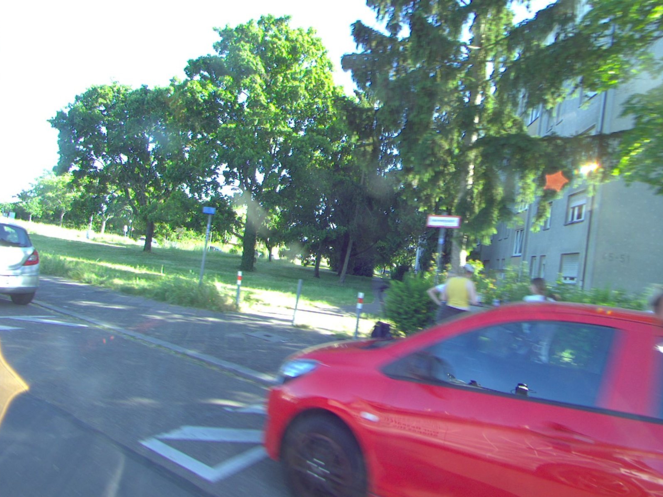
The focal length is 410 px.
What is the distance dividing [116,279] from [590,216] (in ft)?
56.9

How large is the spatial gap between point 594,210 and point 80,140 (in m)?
36.6

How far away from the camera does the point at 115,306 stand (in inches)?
338

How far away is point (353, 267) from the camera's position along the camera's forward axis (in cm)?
5548

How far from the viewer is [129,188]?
30.0 m

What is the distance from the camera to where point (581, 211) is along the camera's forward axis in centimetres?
1919

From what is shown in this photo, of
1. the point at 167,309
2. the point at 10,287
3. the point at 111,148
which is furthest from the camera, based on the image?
the point at 111,148

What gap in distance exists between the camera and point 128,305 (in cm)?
881

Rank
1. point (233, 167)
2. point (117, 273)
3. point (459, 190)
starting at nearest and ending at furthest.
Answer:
point (459, 190) < point (117, 273) < point (233, 167)

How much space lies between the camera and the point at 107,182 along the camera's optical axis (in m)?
36.7

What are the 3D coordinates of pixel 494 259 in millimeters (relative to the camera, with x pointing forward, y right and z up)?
(28741, 11612, -783)

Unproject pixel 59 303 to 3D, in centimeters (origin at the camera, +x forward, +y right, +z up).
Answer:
(823, -539, -106)

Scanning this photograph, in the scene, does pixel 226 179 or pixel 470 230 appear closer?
pixel 470 230

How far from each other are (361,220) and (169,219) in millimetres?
12883

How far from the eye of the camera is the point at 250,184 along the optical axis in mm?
32157

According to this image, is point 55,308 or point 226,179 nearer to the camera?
point 55,308

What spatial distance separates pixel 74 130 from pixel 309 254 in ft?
78.3

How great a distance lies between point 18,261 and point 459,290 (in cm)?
741

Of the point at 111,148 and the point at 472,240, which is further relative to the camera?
the point at 111,148

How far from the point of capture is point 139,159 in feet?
109

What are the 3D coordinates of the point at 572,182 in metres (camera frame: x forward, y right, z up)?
(8.04, 4.79, 1.25)

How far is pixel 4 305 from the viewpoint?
24.1 ft

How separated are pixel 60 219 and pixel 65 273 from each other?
70.7m
